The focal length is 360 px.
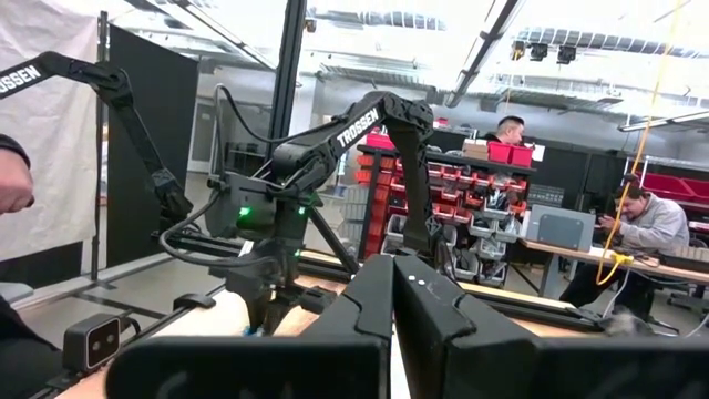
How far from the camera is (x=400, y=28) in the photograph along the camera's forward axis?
379.7 centimetres

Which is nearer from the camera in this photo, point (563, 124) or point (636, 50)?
point (636, 50)

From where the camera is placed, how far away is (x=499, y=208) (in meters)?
2.092

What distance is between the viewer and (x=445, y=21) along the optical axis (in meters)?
3.498

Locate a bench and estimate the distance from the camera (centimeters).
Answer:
[568,256], 195.3 centimeters

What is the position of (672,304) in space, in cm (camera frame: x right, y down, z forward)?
(277.8, 90.4, 310.5)

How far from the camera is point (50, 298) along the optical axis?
6.687 feet

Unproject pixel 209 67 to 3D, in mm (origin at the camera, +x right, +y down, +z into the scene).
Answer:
(-1923, -1755, 4636)

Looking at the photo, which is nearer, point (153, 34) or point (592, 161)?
point (592, 161)

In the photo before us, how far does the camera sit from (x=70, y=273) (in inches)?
88.21

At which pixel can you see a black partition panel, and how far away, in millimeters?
(170, 105), 2708 millimeters

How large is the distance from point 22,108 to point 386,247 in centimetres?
211.8

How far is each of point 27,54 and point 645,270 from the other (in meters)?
3.307

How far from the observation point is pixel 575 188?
145.62 inches

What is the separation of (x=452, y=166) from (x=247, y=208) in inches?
75.23

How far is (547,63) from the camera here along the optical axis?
3944 millimetres

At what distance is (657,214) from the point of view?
6.903 ft

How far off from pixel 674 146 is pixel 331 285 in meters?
5.139

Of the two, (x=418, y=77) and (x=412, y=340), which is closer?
(x=412, y=340)
